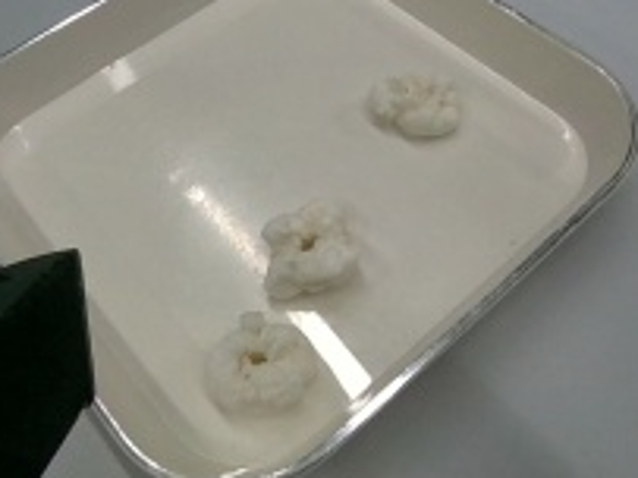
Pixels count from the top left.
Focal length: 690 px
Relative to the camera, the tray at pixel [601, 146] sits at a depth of 176 millimetres.
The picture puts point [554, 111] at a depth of 191 millimetres.
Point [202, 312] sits 170 millimetres from the camera.
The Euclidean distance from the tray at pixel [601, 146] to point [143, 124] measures 130 millimetres.
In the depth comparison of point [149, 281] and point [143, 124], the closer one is point [149, 281].
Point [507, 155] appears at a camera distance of 186 millimetres.
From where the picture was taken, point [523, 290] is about 167 millimetres away.
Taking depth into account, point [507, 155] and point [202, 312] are 92 millimetres apart.
